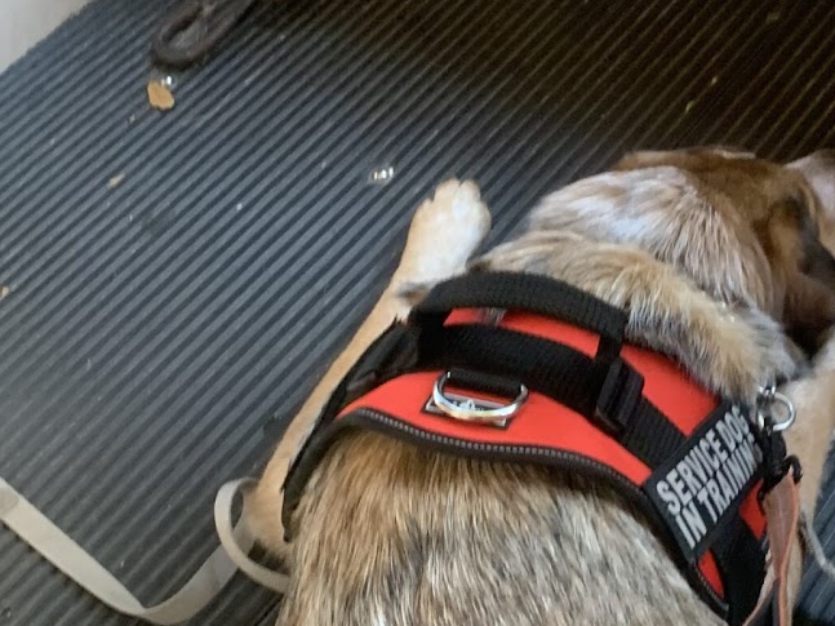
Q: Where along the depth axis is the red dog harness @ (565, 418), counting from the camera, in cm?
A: about 115.1 cm
